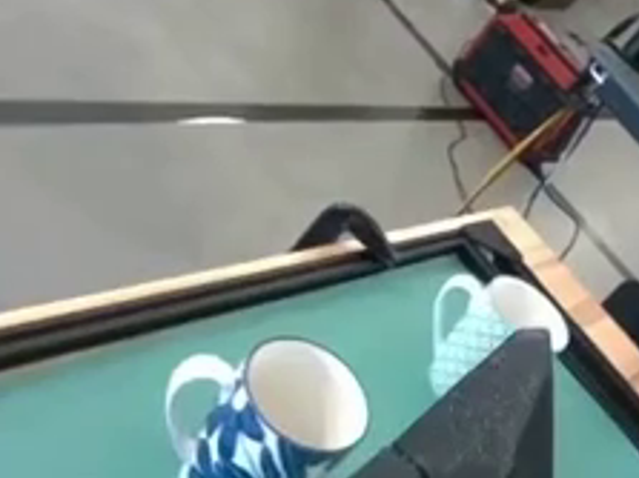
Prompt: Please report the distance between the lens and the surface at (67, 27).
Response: It's roughly 2424 millimeters from the lens.

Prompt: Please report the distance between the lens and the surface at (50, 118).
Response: It's roughly 2157 millimeters from the lens.

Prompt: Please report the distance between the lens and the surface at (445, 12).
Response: It's roughly 3807 millimeters from the lens.

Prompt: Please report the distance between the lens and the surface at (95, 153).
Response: It's roughly 2154 millimeters from the lens.

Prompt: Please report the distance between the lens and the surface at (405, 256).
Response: It's roughly 905 millimeters from the lens.

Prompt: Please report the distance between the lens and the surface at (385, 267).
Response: It's roughly 883 millimeters from the lens.

